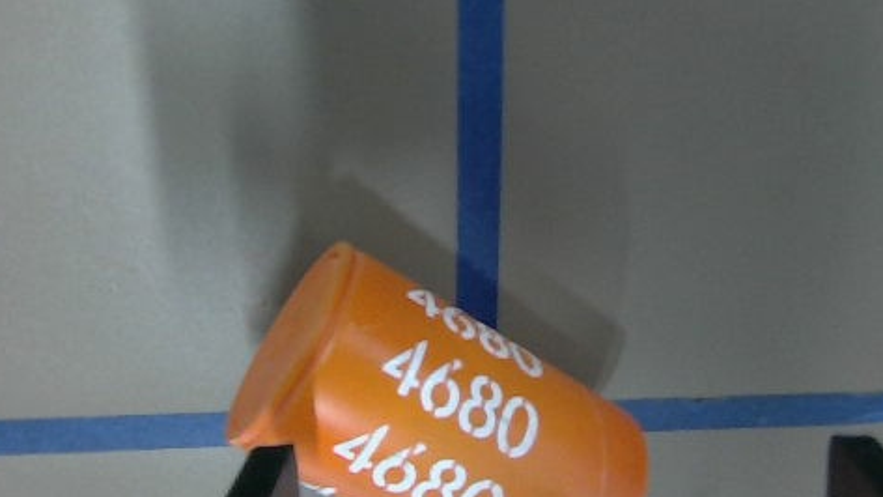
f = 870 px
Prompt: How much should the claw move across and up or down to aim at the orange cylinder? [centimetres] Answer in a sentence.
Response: The lateral and vertical move bringing the gripper in line with the orange cylinder is 2.4 cm to the left and 0.9 cm up.

